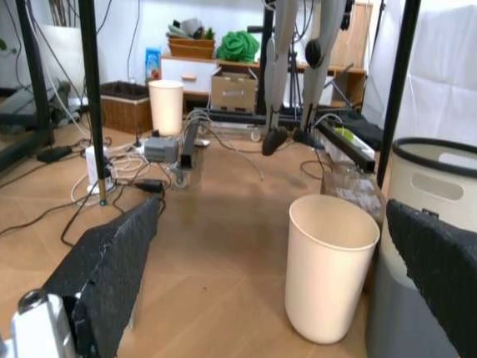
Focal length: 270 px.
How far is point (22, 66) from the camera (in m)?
2.434
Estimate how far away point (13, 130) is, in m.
1.780
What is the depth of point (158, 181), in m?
1.361
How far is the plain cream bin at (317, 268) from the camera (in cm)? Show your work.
True span ≈ 19.3 cm
Edges: (287, 267), (366, 271)
Span in the image = √((366 − 287)² + (271 − 267)²) = 79 px
Depth = focal length × true span ÷ span in the image = 270 × 19.3 ÷ 79 = 66.0 cm
